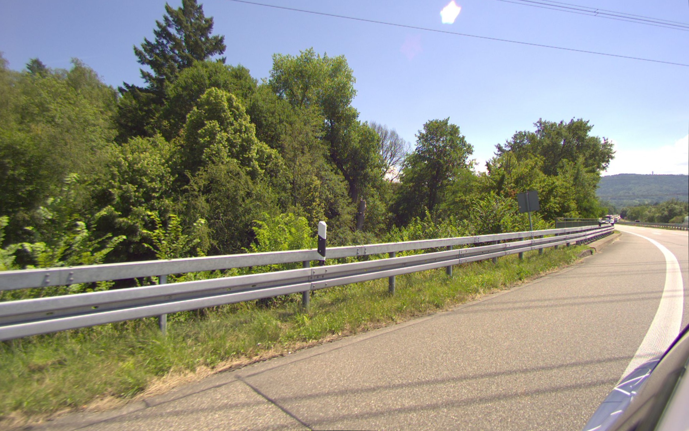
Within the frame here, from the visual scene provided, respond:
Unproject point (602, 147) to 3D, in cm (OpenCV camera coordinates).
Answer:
(3420, -800, 4637)

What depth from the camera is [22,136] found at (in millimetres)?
21838

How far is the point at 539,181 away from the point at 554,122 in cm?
2199

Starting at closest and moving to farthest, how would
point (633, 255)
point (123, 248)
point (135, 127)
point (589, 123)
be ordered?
1. point (633, 255)
2. point (123, 248)
3. point (135, 127)
4. point (589, 123)

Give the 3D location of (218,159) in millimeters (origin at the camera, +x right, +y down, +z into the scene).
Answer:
(-7690, -3149, 22607)

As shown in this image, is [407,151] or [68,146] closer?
[68,146]

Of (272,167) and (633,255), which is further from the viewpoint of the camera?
(272,167)

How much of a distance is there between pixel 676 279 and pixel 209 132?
81.6 ft

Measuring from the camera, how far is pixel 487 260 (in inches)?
389

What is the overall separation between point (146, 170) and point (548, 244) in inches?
910

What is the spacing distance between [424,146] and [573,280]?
4271 centimetres

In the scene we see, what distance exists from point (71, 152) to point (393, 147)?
55446mm

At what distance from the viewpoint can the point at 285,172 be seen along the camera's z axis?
29446mm

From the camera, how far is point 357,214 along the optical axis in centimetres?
5020

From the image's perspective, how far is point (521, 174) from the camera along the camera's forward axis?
31069 millimetres

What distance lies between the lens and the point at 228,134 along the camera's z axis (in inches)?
1026

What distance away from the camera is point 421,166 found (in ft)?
175

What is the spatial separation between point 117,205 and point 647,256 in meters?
27.1

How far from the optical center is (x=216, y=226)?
859 inches

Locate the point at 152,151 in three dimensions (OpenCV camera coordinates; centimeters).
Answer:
(-1406, -436, 2674)

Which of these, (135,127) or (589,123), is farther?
(589,123)

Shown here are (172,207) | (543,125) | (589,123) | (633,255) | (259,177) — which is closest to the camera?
(633,255)

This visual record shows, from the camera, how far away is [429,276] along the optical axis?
1244 cm
